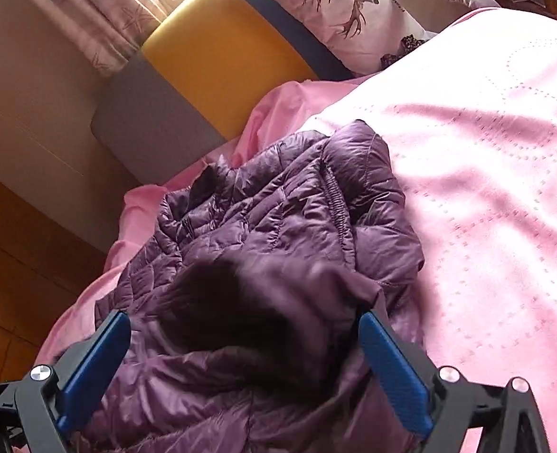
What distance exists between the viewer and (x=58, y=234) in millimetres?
1390

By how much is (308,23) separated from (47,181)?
1492 millimetres

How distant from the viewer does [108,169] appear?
1269 millimetres

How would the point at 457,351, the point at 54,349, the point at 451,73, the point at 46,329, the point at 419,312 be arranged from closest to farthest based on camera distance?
the point at 457,351, the point at 419,312, the point at 451,73, the point at 54,349, the point at 46,329

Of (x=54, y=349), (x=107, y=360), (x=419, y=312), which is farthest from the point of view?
(x=54, y=349)

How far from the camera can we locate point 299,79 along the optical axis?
866 mm

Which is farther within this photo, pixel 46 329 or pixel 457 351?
pixel 46 329

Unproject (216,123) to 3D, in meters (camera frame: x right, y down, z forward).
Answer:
(-0.202, -0.348, 0.931)

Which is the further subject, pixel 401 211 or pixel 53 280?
pixel 53 280

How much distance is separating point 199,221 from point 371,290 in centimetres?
28.1

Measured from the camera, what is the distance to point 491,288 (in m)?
0.148

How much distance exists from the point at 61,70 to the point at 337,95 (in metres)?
1.165

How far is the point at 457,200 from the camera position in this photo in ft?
0.650

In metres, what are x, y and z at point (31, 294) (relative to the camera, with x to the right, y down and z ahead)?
(-1.233, 0.341, 1.058)

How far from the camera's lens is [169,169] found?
1.008m

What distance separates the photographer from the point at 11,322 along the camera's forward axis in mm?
879

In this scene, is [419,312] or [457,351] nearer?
[457,351]

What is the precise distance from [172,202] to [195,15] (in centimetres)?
72.5

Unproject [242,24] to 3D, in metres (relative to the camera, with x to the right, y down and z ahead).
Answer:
(-0.093, -0.647, 0.771)

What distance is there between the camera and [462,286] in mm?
163

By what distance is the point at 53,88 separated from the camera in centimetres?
93.0

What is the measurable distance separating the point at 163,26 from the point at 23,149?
1.023 metres

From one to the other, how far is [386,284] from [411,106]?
8.26 inches
